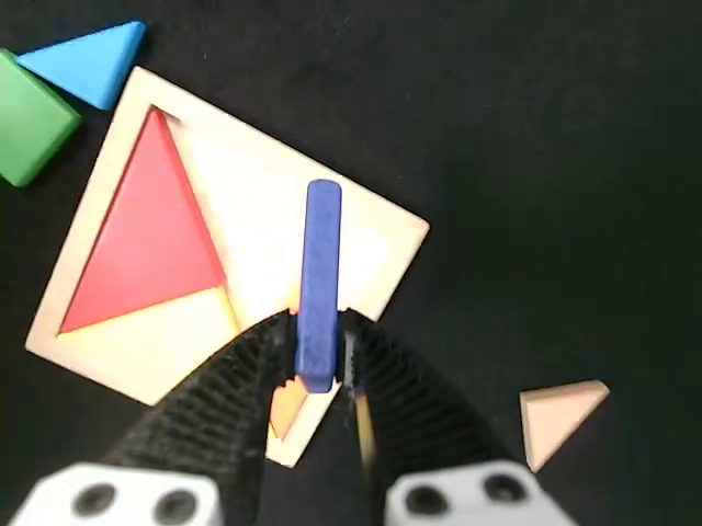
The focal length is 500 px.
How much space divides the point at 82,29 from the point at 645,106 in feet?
0.699

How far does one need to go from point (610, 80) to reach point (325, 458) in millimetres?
195

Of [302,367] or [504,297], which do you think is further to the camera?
[504,297]

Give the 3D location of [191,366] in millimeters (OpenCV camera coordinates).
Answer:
(-63, 46, 206)

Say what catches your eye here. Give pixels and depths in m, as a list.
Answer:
- tray (268, 192): 0.194 m
- tan triangle (561, 414): 0.211 m

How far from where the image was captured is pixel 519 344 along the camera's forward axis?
0.213m

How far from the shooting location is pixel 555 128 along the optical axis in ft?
0.635

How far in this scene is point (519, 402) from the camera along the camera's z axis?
220 mm

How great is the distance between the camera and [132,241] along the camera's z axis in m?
0.190

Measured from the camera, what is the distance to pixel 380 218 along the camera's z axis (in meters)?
0.193

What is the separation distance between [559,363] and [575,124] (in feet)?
0.328

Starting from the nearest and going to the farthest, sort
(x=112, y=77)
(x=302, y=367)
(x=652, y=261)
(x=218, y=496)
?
1. (x=218, y=496)
2. (x=302, y=367)
3. (x=112, y=77)
4. (x=652, y=261)

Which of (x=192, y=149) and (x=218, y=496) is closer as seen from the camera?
(x=218, y=496)

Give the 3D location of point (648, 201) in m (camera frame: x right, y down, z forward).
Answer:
(0.122, -0.022, 0.201)

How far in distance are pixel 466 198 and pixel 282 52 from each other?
0.296 feet

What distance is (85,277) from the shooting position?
0.193 m

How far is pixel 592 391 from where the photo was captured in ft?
0.688

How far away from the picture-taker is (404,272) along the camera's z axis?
20.3 centimetres
